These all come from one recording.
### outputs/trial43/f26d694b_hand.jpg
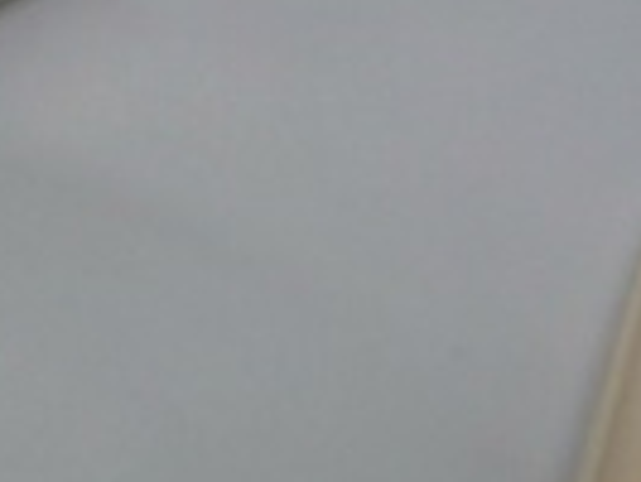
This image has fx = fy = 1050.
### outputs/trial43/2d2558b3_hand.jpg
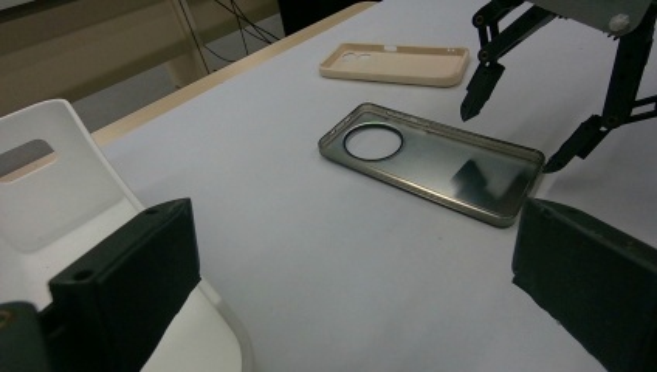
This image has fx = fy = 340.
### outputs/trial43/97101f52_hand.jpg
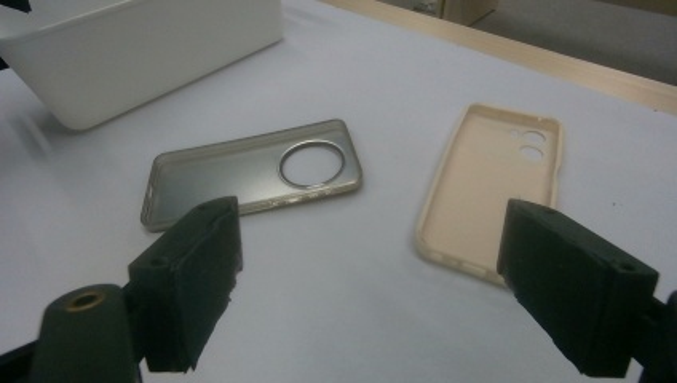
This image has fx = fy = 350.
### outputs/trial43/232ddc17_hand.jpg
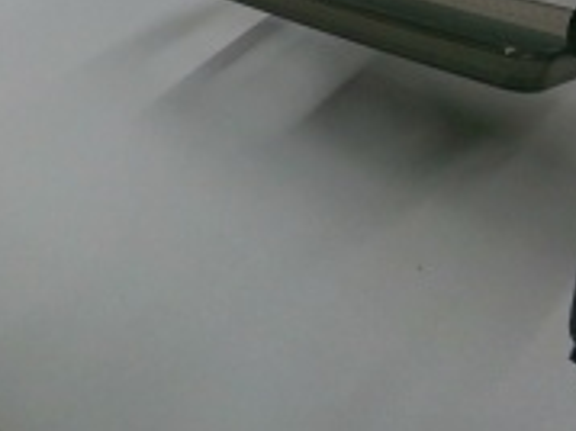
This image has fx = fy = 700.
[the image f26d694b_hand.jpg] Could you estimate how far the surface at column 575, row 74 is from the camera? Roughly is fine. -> 36 cm
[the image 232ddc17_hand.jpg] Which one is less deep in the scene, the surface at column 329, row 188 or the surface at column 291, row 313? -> the surface at column 291, row 313
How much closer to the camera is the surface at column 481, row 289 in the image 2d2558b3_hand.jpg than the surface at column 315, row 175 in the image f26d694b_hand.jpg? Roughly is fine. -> 13 cm
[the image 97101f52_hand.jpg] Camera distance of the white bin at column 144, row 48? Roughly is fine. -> 32 cm
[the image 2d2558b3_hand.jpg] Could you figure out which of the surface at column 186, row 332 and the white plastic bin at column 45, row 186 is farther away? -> the white plastic bin at column 45, row 186
